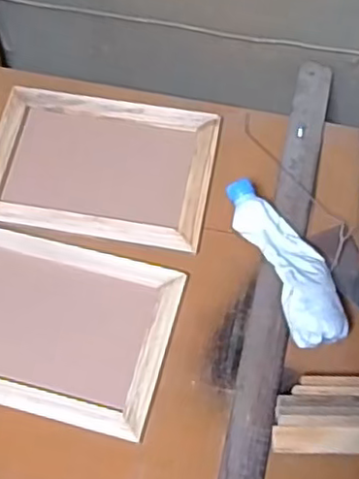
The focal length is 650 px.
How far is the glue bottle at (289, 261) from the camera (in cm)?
78.0
